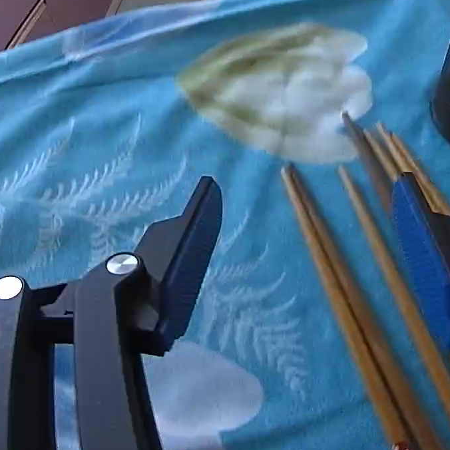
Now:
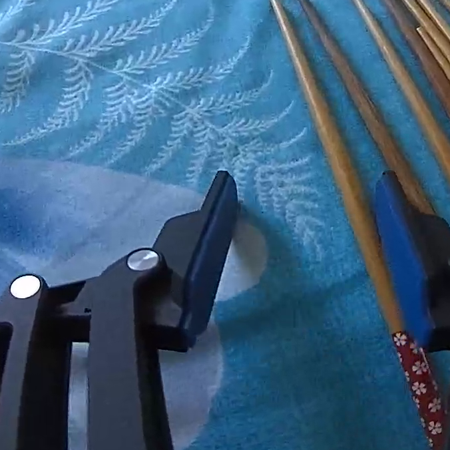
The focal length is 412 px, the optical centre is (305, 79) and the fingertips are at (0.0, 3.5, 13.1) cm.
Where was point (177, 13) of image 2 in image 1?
[184, 185]
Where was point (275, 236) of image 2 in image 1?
[269, 383]
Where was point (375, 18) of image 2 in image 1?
[357, 189]
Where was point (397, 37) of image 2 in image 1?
[376, 207]
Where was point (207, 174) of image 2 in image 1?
[214, 334]
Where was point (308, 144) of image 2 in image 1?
[296, 310]
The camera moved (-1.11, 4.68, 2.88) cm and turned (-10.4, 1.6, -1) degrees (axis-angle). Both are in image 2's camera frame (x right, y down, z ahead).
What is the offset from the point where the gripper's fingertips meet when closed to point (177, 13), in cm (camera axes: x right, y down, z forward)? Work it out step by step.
Match in image 1: (184, 185)
Lens distortion: too large to triangulate
Depth ~ 17.8 cm
Right of the camera ~ -5.8 cm
Down from the camera ~ -3.0 cm
Offset = (right, down, depth) - fingertips = (-5.8, -3.0, 17.8) - (0.0, 3.5, 13.1) = (-5.8, -6.5, 4.7) cm
Between the fingers? no
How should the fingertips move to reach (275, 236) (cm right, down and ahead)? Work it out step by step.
Match in image 1: (269, 383)
Lens distortion: too large to triangulate
Depth ~ 12.2 cm
Right of the camera ~ -0.9 cm
Down from the camera ~ 4.9 cm
Offset = (right, down, depth) - fingertips = (-0.9, 4.9, 12.2) - (0.0, 3.5, 13.1) = (-0.9, 1.4, -0.9) cm
Between the fingers? maybe
